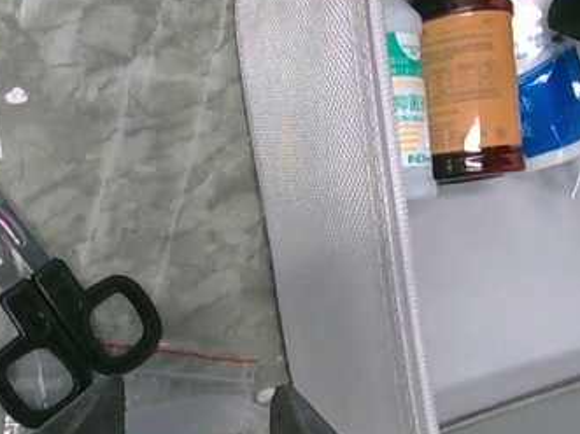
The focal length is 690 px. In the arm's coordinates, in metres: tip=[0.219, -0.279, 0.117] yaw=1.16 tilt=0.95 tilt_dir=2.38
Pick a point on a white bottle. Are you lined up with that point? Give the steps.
White bottle: at (403, 21)
Spot straight below the gripper: (85, 362)
Offset right in the image ~ 0.092 m
Offset up in the image ~ 0.115 m
Image right, in the arm's axes = (cos(yaw), sin(yaw)) = (cos(1.16), sin(1.16)) = (0.399, 0.917)
Image up, in the arm's axes = (-sin(yaw), cos(yaw)) = (-0.917, 0.399)
Move = offset right * image right + offset up * image up = 0.092 * (0.399, 0.917) + 0.115 * (-0.917, 0.399) = (-0.069, 0.130) m
Target = tip + move = (0.219, -0.279) + (-0.069, 0.130) = (0.150, -0.149) m
Distance to move = sqrt((-0.069)**2 + 0.130**2) = 0.147 m
Lined up (within 0.02 m)? 0.147 >= 0.02, so no
